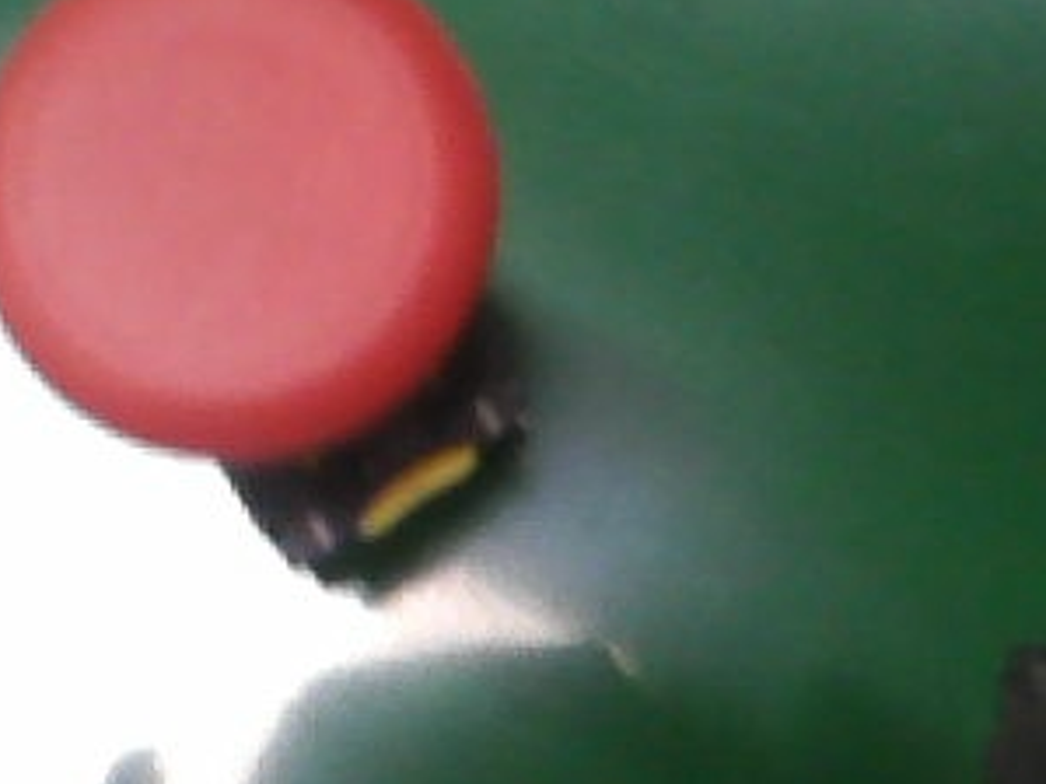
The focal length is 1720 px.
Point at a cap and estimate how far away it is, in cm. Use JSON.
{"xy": [236, 190], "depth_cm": 11.6}
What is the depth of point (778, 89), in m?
0.20
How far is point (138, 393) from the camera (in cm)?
11.4
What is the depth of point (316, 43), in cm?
11.8
